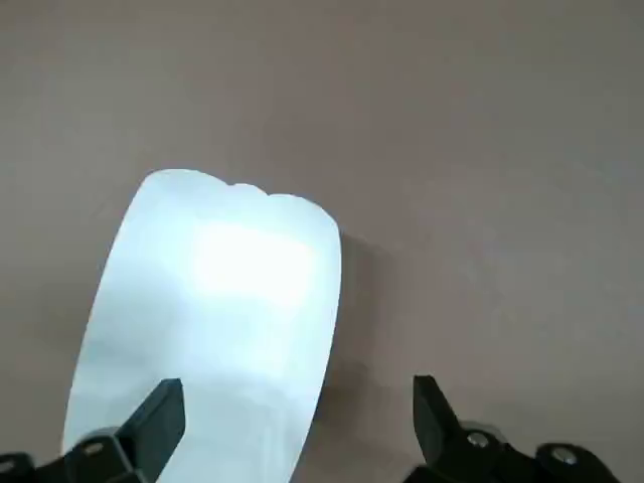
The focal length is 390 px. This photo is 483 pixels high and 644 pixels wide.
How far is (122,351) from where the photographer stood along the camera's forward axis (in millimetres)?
180

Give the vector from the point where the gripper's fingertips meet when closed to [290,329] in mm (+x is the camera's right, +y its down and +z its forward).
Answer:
(-7, -13, 33)

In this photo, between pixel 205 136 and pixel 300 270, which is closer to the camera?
pixel 300 270

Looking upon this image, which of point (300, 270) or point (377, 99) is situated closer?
point (300, 270)

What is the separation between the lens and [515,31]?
221mm

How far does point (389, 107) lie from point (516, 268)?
11.3 centimetres

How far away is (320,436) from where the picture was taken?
204 millimetres

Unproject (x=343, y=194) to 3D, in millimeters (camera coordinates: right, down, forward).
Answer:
(11, -27, 218)

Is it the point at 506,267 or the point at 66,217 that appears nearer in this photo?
the point at 506,267

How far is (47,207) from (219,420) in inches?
6.48

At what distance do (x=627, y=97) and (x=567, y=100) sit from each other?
31 millimetres

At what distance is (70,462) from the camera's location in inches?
3.58

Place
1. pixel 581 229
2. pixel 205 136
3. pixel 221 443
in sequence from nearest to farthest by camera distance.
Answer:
pixel 221 443 < pixel 581 229 < pixel 205 136

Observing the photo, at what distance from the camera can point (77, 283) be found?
0.23m

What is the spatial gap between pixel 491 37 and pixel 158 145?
0.20 meters

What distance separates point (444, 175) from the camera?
215 millimetres

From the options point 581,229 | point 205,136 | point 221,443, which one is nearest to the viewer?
point 221,443

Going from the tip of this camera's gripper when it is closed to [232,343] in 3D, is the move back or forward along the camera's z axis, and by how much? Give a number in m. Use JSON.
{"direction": "forward", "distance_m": 0.037}

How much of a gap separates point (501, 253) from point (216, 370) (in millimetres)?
159

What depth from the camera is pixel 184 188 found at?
0.605 feet

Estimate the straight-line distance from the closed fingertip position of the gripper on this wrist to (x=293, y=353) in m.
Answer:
0.03

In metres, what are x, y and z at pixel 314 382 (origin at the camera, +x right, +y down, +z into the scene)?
(-0.004, 0.063, 0.177)

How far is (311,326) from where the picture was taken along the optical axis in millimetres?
183

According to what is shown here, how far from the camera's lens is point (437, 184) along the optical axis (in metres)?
0.21

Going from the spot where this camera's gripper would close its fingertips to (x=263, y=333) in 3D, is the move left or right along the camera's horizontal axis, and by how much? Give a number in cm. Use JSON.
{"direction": "left", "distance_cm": 2.1}

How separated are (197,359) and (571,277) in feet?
0.64

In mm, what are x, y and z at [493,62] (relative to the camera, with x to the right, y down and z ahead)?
(97, -103, 220)
